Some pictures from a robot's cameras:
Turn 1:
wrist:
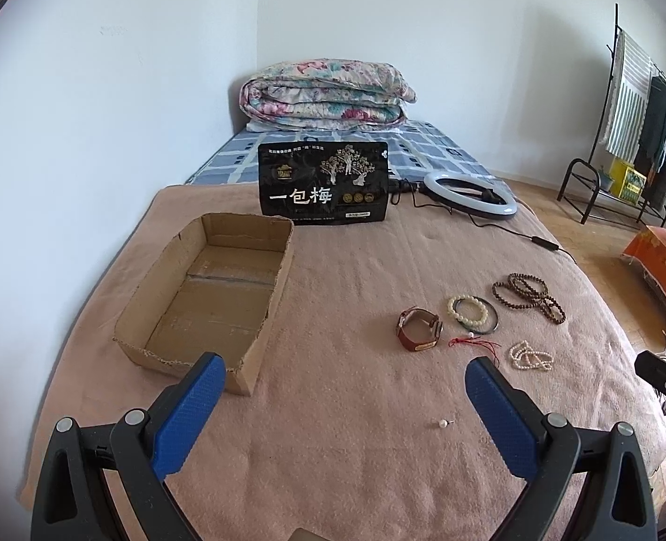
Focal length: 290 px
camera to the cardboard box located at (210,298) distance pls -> 37.5 centimetres.
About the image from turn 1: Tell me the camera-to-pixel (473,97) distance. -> 140.9 centimetres.
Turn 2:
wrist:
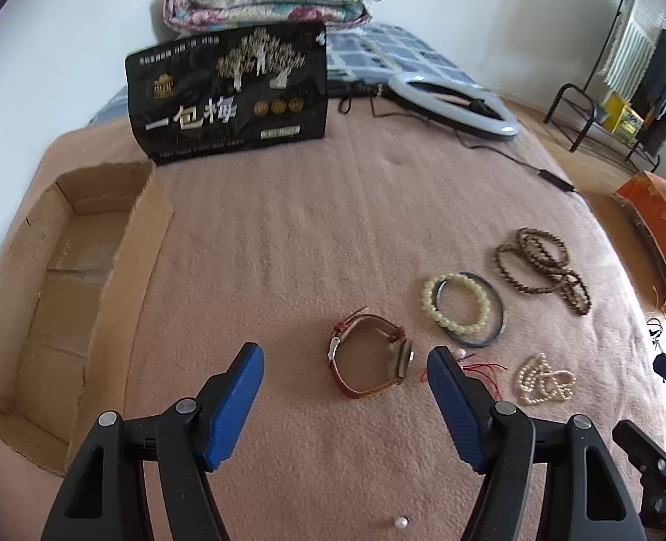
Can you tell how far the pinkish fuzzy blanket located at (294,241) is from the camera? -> 24.8 centimetres.
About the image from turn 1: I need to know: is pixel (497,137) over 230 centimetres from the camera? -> No.
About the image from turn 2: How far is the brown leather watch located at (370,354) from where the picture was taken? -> 20.0 centimetres.
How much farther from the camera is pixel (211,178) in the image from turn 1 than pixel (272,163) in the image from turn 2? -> 41.8 centimetres.
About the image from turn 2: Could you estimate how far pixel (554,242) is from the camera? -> 28.1 centimetres.
